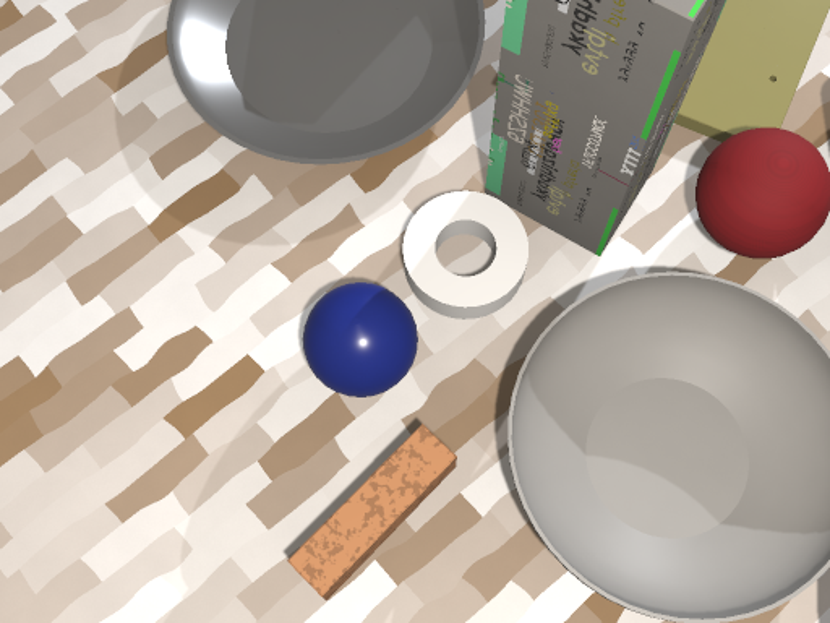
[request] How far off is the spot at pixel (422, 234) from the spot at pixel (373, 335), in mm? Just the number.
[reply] 79
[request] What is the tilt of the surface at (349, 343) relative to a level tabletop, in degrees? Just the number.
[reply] 22
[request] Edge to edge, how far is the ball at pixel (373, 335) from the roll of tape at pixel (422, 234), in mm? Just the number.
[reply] 15
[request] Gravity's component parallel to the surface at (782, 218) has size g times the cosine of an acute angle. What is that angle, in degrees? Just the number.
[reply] 43
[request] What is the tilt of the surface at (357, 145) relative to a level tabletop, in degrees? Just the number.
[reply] 36
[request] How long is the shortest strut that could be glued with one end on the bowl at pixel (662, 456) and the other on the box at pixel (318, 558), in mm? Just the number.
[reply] 26
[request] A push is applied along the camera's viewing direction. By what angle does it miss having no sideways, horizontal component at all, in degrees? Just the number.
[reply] 19
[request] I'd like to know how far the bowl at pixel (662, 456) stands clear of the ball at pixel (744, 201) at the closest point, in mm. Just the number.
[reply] 25
